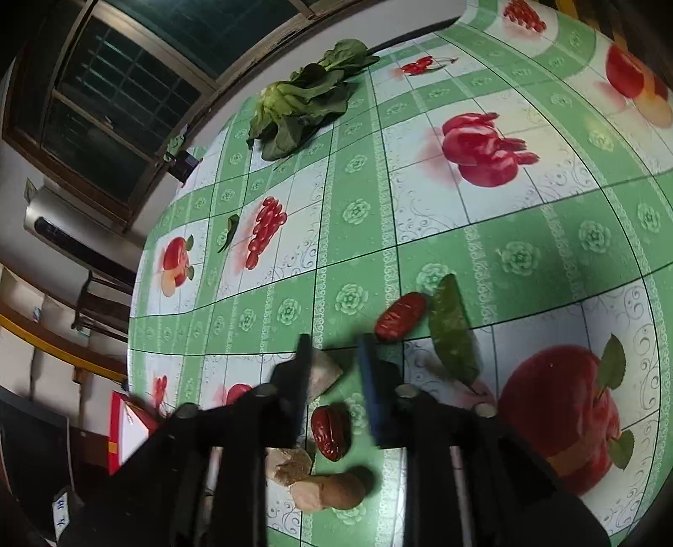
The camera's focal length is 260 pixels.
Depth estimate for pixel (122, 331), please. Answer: 50.9 inches
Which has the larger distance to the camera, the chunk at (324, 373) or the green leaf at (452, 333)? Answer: The chunk
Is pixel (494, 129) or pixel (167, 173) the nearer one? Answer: Pixel (494, 129)
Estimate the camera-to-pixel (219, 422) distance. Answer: 2.7 inches
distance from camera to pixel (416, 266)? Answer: 5.5 inches
